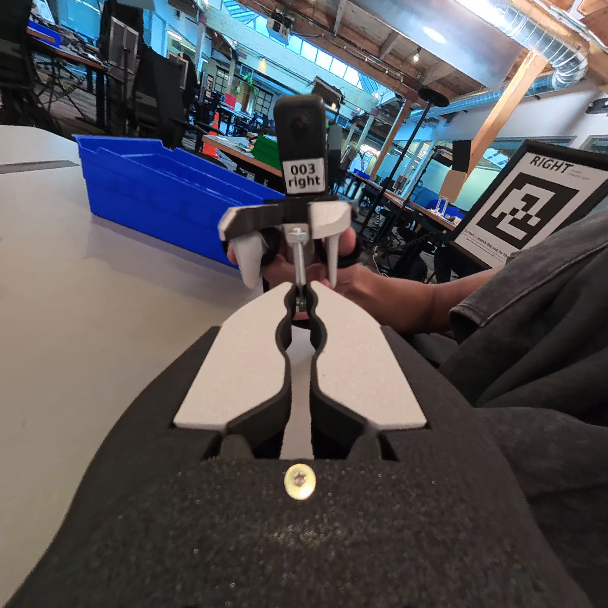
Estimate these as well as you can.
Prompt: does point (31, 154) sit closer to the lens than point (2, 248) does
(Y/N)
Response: N

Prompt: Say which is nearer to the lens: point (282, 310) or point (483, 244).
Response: Point (282, 310).

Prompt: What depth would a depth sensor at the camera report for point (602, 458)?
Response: Around 18.6 centimetres.

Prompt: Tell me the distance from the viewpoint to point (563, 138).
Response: Estimated at 371.2 centimetres.

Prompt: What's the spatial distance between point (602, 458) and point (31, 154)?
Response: Roughly 86.7 centimetres in a straight line.

